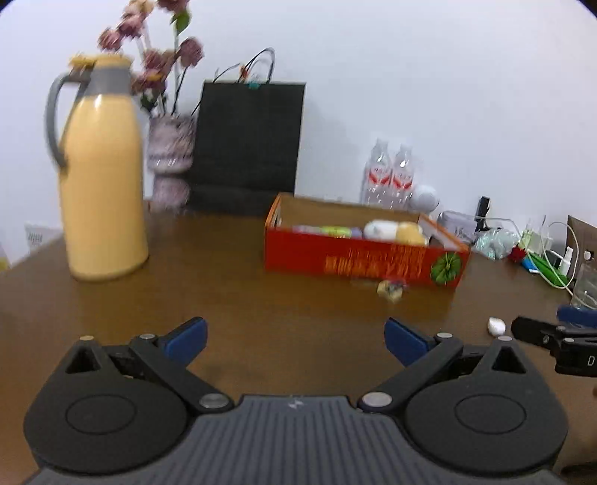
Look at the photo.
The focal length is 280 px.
depth of the black paper bag at (247, 146)
A: 24.2 centimeters
B: 60.1 centimeters
C: 94.8 centimeters
D: 38.1 centimeters
B

The red cardboard box at (358, 259) or the yellow thermos jug at (100, 175): which one is nearer the camera?
A: the yellow thermos jug
B: the red cardboard box
A

Measure how far the yellow thermos jug at (100, 175) and the black paper bag at (247, 146) are from each other.
A: 21.6 centimeters
B: 12.3 centimeters
C: 37.8 centimeters
D: 7.1 centimeters
C

